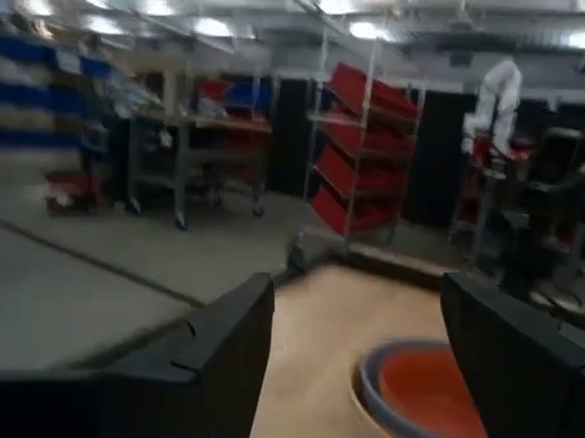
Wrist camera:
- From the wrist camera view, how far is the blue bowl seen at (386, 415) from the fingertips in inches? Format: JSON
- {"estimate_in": 8.1}
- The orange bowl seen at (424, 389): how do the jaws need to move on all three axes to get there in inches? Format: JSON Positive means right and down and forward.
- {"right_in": 3.2, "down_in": 8.7, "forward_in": 7.8}
